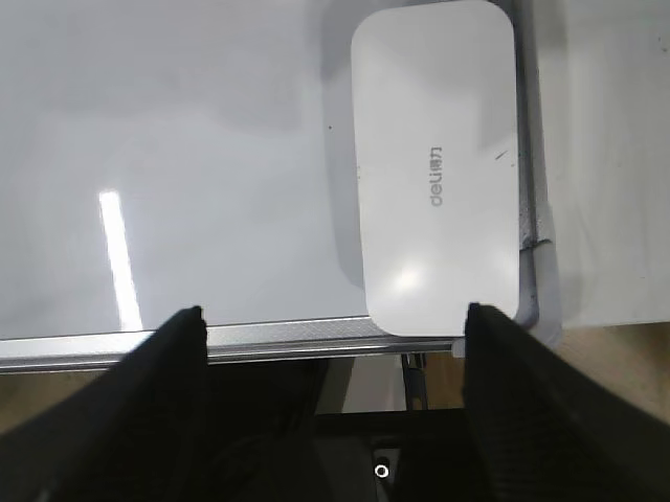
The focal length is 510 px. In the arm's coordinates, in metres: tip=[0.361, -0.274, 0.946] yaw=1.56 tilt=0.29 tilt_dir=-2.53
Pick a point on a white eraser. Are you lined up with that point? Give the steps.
White eraser: pixel (437, 168)
Spot straight below the gripper: (367, 247)
Error right in the picture ≈ 0.028 m
Error up in the picture ≈ 0.033 m
Picture right, in the arm's axes = (cos(yaw), sin(yaw)) = (cos(1.56), sin(1.56)) = (0.011, 1.000)
Picture up, in the arm's axes = (-sin(yaw), cos(yaw)) = (-1.000, 0.011)
Move = error right * picture right + error up * picture up = 0.028 * (0.011, 1.000) + 0.033 * (-1.000, 0.011) = (-0.033, 0.028) m
New position = tip + move = (0.361, -0.274) + (-0.033, 0.028) = (0.328, -0.246) m
Distance to move = sqrt((-0.033)^2 + 0.028^2) = 0.043 m
Lined up (within 0.02 m)? 0.043 >= 0.02, so no
